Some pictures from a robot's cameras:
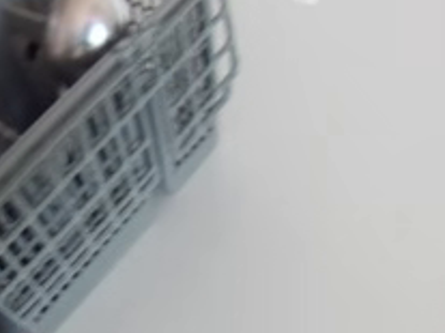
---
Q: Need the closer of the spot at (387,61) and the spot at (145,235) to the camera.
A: the spot at (145,235)
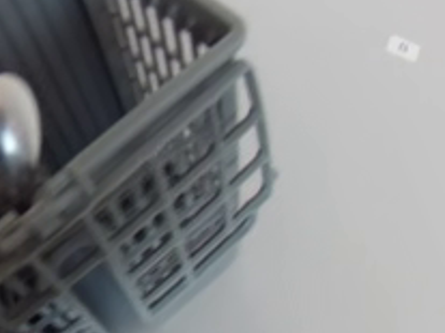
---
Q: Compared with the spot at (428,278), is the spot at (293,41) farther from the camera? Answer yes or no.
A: yes
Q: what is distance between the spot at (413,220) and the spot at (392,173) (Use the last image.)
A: 2.4cm
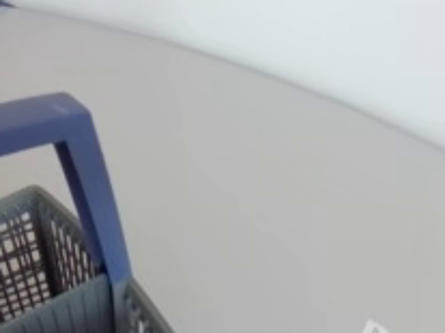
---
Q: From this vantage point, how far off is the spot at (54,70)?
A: 59.2cm
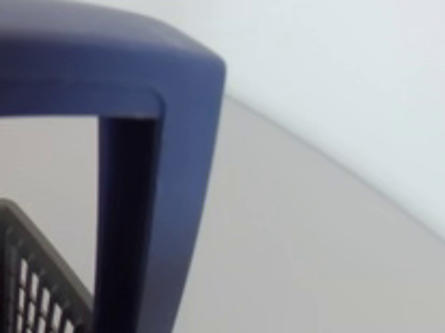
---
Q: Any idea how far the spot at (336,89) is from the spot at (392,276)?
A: 19.5cm
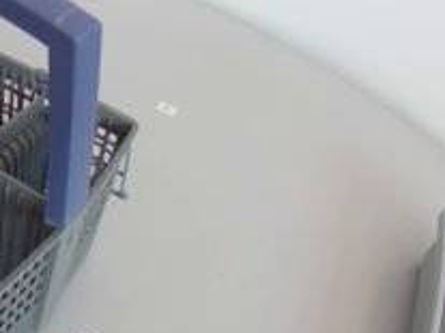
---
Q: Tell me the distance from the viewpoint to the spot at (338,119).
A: 58.7cm
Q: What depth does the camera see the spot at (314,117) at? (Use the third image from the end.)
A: 53.9cm
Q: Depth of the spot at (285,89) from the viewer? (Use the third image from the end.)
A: 58.1cm
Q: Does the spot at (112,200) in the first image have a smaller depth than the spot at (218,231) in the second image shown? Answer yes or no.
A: no
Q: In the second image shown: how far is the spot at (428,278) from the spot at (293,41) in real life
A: 14.2cm
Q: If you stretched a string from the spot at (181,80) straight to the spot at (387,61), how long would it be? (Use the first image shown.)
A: 17.6cm
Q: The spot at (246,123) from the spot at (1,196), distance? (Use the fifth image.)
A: 32.5cm
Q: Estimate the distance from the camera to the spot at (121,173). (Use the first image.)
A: 20.9cm
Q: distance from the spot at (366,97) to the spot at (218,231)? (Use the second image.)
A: 12.1cm
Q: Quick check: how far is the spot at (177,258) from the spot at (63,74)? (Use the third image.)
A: 33.0cm
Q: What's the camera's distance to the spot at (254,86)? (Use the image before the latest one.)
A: 54.3cm
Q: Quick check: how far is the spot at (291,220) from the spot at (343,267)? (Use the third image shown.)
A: 6.2cm
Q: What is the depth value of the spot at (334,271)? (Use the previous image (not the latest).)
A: 36.4cm
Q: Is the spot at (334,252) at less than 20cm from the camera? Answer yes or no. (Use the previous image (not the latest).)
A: no
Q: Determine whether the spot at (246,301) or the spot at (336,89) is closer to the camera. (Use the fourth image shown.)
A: the spot at (246,301)
